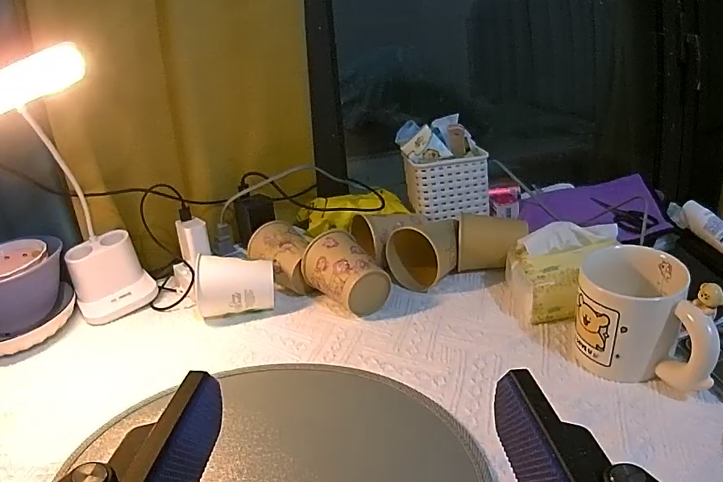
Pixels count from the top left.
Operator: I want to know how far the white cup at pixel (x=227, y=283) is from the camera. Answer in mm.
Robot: The camera sees the white cup at pixel (x=227, y=283) at a depth of 515 mm.
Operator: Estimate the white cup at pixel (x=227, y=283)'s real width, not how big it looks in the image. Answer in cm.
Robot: The estimated width of the white cup at pixel (x=227, y=283) is 5.9 cm.
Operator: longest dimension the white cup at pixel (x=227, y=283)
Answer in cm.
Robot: At its longest, the white cup at pixel (x=227, y=283) measures roughly 8.6 cm.
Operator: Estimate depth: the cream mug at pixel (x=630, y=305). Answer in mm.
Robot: The cream mug at pixel (x=630, y=305) is at a depth of 335 mm.
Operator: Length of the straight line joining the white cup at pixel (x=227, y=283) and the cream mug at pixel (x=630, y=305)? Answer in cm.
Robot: The direct distance between the white cup at pixel (x=227, y=283) and the cream mug at pixel (x=630, y=305) works out to 38.8 cm.
